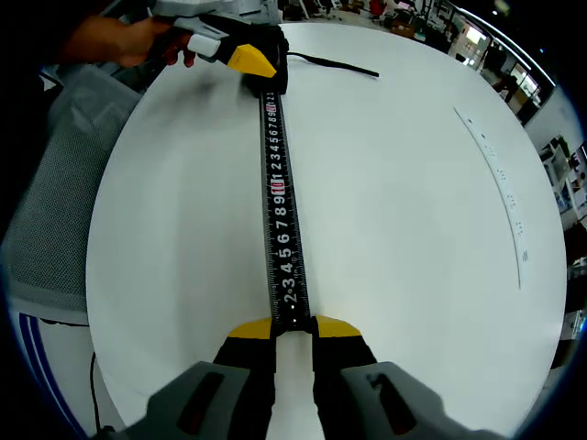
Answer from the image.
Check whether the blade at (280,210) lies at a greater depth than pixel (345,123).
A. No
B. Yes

A

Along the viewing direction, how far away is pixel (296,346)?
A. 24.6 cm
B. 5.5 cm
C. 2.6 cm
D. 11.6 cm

D

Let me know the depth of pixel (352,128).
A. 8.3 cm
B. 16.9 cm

B

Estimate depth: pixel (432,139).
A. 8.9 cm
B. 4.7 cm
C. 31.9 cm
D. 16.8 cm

D

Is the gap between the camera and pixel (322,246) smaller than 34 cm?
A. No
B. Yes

B

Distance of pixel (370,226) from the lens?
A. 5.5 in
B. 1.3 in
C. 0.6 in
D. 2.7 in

A

